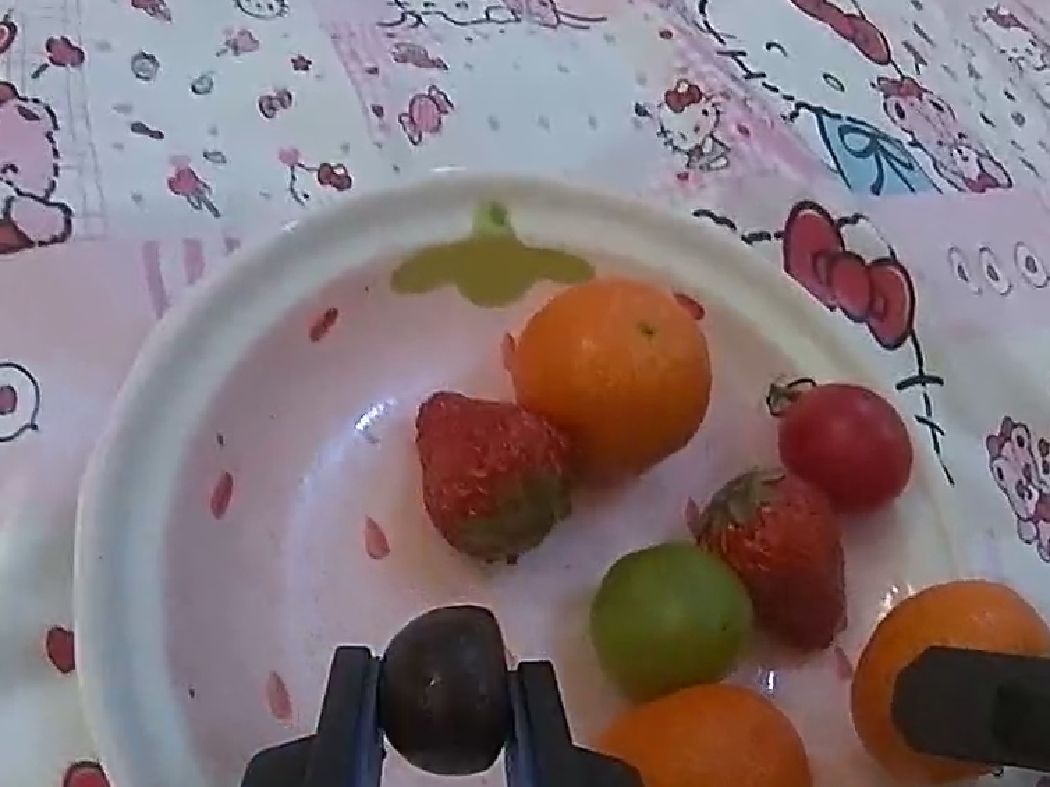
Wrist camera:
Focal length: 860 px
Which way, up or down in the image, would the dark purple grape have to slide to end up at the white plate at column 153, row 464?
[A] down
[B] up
[B]
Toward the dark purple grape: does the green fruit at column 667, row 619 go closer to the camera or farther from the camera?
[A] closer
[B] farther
[A]
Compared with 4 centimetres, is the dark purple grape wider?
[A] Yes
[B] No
[B]
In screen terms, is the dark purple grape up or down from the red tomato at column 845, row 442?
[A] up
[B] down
[B]
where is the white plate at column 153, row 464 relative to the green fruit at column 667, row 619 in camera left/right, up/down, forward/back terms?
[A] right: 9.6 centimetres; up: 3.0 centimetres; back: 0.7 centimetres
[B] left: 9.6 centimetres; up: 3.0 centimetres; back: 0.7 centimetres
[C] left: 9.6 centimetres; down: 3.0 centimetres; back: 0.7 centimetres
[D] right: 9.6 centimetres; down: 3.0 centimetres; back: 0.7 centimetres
[B]
